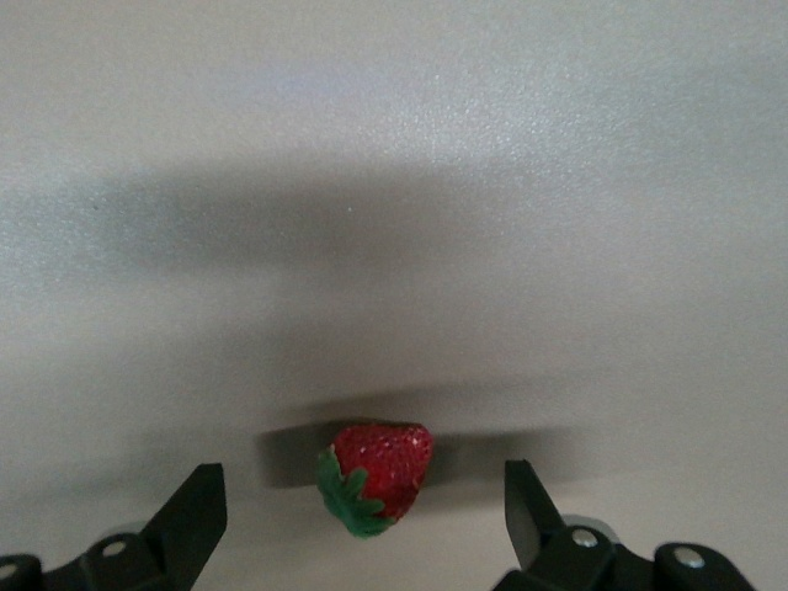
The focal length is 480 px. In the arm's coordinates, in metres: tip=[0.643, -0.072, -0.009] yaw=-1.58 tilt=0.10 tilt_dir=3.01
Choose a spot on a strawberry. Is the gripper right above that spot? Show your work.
Strawberry: at (373, 467)
Spot straight below the gripper: (365, 470)
Gap right in the picture ≈ 0.004 m
Gap up in the picture ≈ 0.013 m
Picture right, in the arm's axes = (cos(yaw), sin(yaw)) = (cos(-1.58), sin(-1.58)) = (-0.009, -1.000)
Picture up, in the arm's axes = (-sin(yaw), cos(yaw)) = (1.000, -0.009)
Move = gap right * picture right + gap up * picture up = 0.004 * (-0.009, -1.000) + 0.013 * (1.000, -0.009) = (0.013, -0.004) m
New position = tip + move = (0.643, -0.072) + (0.013, -0.004) = (0.656, -0.076) m
Length of the move = sqrt(0.013^2 + (-0.004)^2) = 0.014 m
Lined up (within 0.02 m)? 0.014 < 0.02, so yes
